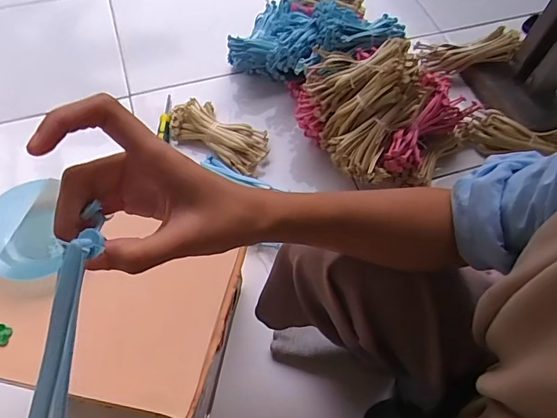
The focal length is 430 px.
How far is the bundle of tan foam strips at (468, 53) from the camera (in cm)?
98.0
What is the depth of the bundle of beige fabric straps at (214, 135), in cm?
89.3
